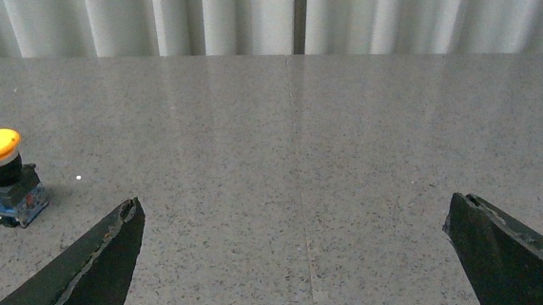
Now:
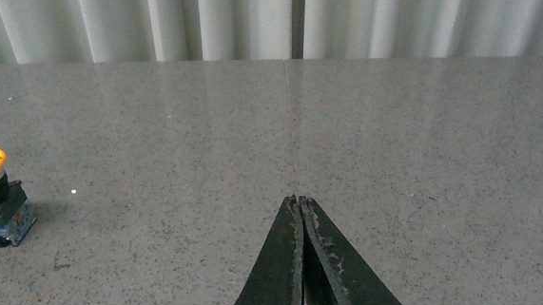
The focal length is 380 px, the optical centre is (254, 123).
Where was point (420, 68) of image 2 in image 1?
[421, 64]
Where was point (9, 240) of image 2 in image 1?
[18, 222]
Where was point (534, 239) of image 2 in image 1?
[533, 224]
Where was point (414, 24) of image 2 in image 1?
[414, 21]
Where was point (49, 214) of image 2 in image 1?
[55, 198]
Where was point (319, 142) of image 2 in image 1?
[321, 132]
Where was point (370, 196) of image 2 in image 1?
[371, 183]
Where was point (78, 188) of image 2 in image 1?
[83, 174]
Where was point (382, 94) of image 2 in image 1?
[383, 88]
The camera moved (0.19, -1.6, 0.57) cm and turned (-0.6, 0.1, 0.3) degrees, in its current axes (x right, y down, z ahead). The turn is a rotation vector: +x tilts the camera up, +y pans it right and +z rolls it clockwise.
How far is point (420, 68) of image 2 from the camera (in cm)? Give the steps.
Match in image 1: (421, 64)
Lens distortion: small
Without the rotation = (421, 64) rotated by (0.6, -0.1, -0.3) degrees = (420, 59)
Shift in y = 59 − 68 = -9 px, too small to triangulate
Depth by eye ≈ 61.6 cm
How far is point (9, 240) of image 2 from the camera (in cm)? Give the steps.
Match in image 1: (18, 222)
Lens distortion: small
Without the rotation = (18, 222) rotated by (0.6, -0.1, -0.3) degrees = (18, 219)
Shift in y = 219 − 240 = -21 px
Pixels from centre = 219 − 123 = 96 px
Depth = (focal length × move down − pixels from centre × move ahead) ÷ shift = (380 × (-1.6) − 96 × 0.57) ÷ (-21) = (-608 − 54.72) ÷ (-21) = -662.72 ÷ (-21) = 31.6 cm
